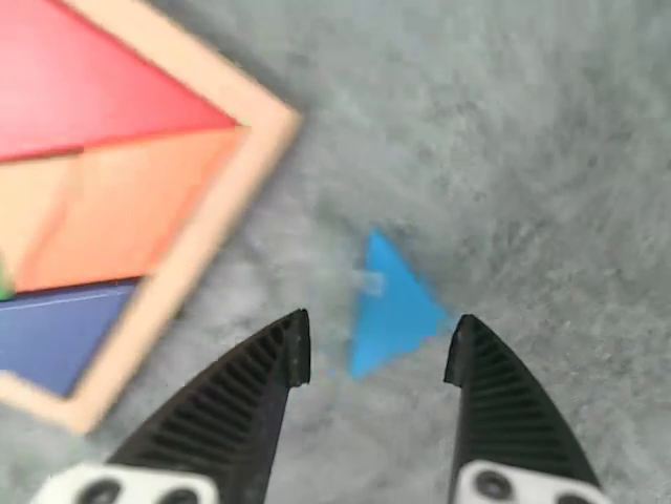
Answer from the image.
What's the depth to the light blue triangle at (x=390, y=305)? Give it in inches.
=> 5.7 in
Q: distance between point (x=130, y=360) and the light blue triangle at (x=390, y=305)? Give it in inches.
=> 3.1 in
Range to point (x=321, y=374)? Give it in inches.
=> 6.0 in
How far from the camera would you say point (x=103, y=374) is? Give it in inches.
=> 5.5 in
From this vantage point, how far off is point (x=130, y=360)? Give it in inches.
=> 5.4 in
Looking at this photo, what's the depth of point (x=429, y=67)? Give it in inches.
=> 4.8 in
